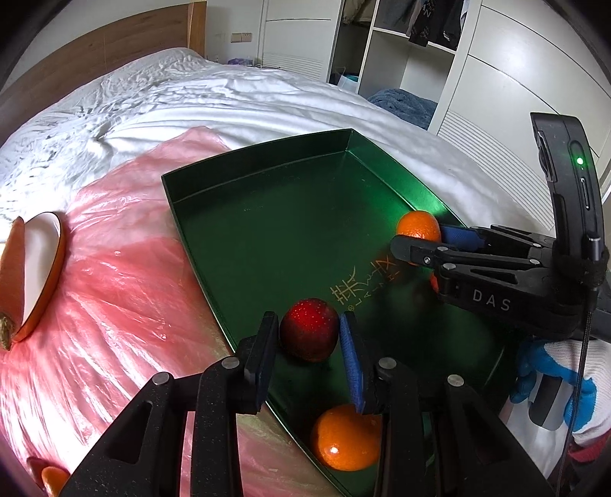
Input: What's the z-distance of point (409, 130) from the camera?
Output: 35.1 cm
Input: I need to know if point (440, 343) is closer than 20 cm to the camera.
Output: yep
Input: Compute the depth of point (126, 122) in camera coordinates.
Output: 32.3 cm
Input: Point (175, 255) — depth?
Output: 15.2 cm
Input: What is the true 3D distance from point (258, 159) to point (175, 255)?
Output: 12.3 cm
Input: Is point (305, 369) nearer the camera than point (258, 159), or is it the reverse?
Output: point (305, 369)
